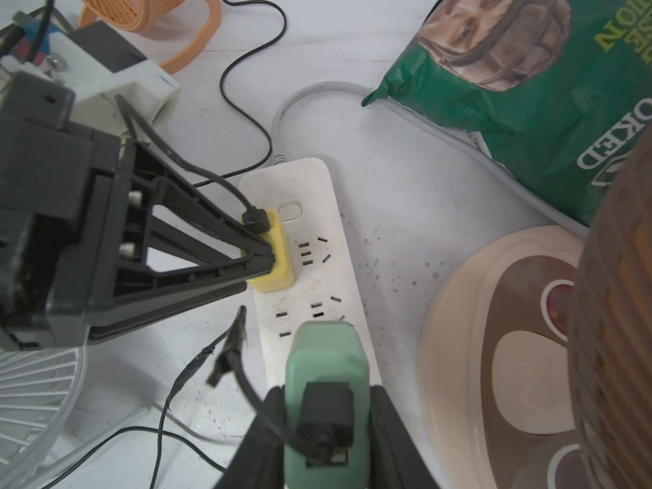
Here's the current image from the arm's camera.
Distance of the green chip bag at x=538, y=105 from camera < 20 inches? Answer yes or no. yes
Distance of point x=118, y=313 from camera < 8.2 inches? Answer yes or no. yes
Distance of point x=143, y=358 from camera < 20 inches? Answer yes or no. yes
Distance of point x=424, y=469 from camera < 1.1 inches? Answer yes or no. no
